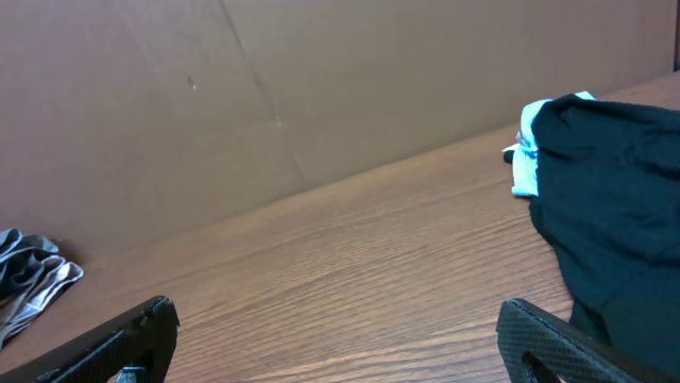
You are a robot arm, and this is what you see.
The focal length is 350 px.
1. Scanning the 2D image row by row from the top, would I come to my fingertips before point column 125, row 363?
Yes.
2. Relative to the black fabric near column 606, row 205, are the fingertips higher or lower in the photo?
Lower.
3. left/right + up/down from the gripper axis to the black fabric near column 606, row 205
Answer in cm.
Right 24.4 centimeters, down 7.1 centimeters.
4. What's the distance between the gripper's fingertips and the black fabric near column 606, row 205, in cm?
Around 32.8 centimeters.
